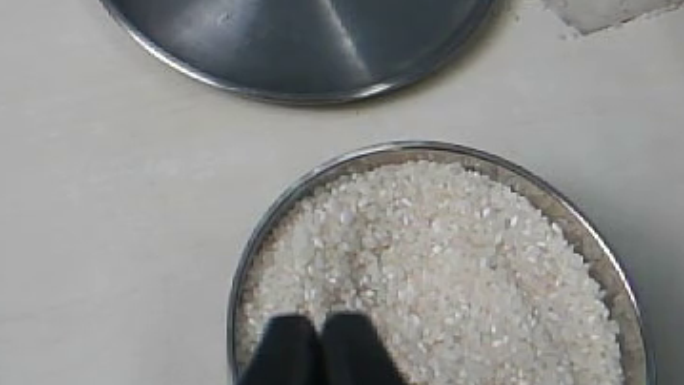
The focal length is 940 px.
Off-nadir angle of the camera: 27 deg
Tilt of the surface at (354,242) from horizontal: 19 deg
